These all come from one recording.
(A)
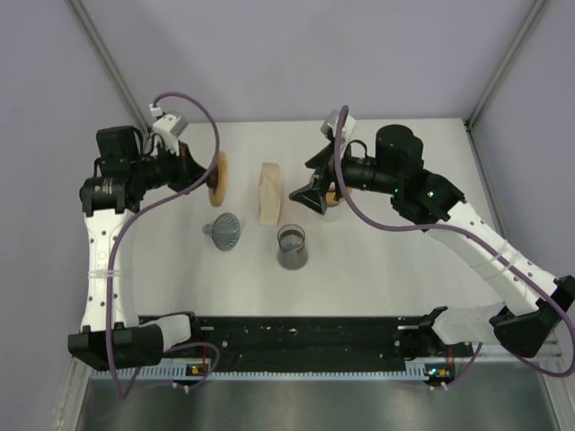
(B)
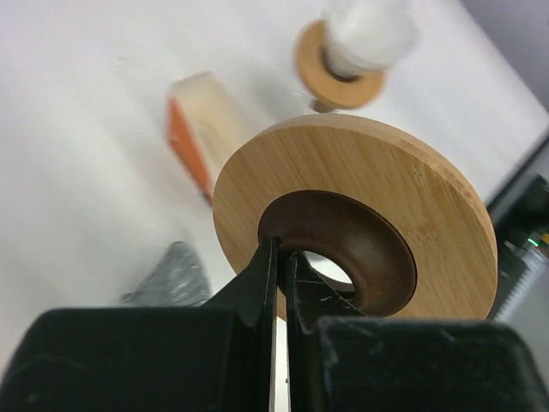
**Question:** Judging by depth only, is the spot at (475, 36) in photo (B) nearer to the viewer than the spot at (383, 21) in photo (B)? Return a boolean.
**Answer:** False

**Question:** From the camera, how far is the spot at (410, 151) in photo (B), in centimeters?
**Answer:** 10.3

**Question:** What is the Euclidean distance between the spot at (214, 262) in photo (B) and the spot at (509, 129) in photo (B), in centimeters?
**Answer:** 65.4

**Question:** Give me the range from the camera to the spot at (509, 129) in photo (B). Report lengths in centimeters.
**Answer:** 68.4

